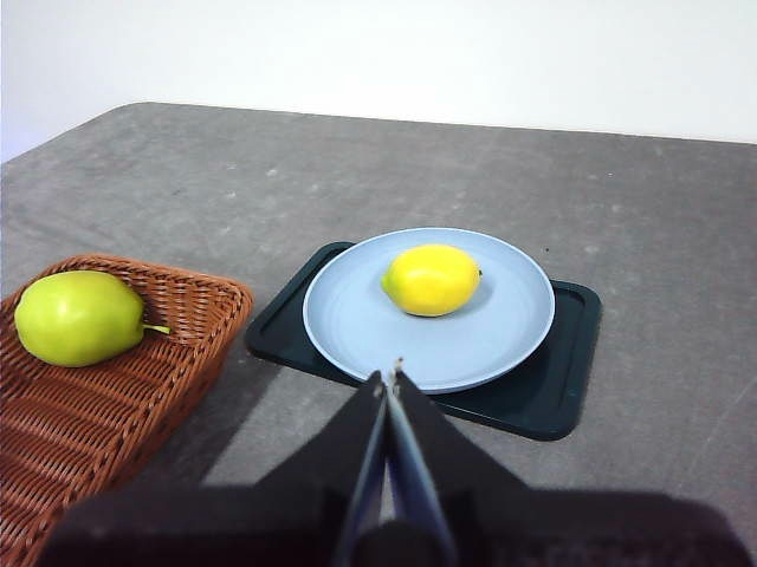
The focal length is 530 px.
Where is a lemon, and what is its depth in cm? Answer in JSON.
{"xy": [433, 278], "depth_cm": 40.5}
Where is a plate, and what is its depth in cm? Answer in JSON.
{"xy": [498, 331], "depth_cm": 41.6}
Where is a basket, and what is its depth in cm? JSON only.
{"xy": [118, 390], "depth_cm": 40.8}
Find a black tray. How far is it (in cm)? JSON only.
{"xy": [555, 396], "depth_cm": 36.7}
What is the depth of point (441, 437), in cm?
9.4
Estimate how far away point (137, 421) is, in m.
0.31
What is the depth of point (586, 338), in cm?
40.7
